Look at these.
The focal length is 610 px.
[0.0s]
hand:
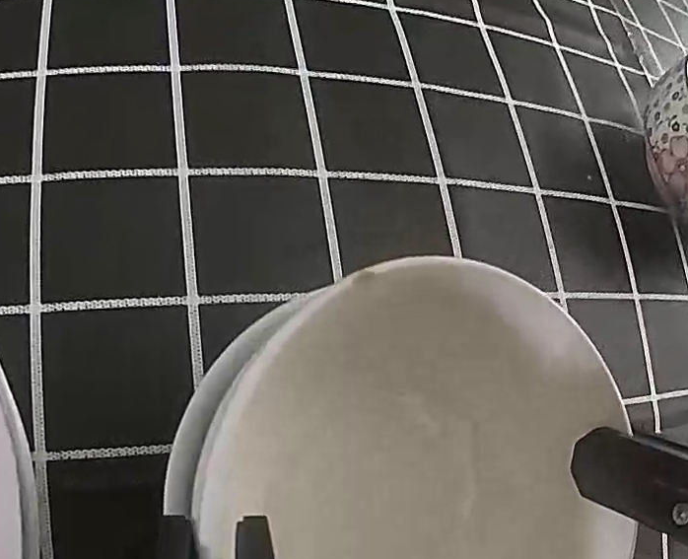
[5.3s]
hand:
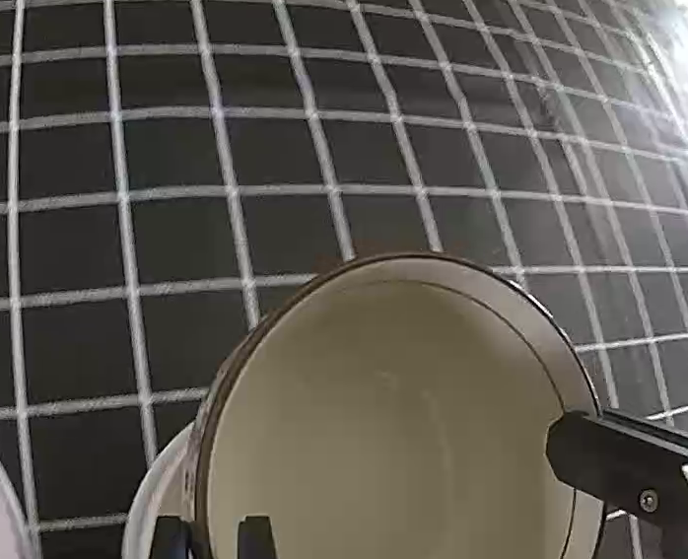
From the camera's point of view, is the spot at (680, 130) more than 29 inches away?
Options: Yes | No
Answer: No
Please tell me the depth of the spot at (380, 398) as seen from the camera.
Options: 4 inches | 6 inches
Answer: 6 inches
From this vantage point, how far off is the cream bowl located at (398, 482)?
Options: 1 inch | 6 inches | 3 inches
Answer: 6 inches
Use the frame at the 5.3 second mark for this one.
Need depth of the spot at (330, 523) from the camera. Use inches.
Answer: 6 inches
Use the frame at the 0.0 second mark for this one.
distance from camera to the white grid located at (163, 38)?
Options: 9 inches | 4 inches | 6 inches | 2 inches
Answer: 9 inches
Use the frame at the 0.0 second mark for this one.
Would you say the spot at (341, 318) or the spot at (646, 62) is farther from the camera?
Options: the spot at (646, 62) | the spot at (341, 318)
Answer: the spot at (646, 62)
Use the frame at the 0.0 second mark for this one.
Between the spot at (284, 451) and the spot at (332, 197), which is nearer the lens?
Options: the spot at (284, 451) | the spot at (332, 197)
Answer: the spot at (284, 451)
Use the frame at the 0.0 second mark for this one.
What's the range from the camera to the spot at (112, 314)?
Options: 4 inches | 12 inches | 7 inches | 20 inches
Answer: 7 inches
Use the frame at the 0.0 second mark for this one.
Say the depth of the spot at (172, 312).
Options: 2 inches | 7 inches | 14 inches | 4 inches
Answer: 7 inches
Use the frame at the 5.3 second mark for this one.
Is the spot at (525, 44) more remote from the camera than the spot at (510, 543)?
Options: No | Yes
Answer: Yes
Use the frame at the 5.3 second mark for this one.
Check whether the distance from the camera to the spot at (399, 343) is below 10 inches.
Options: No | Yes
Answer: Yes
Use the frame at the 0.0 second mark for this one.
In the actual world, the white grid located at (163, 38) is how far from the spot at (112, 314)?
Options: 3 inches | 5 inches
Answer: 5 inches
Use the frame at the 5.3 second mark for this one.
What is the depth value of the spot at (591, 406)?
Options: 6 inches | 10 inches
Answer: 6 inches
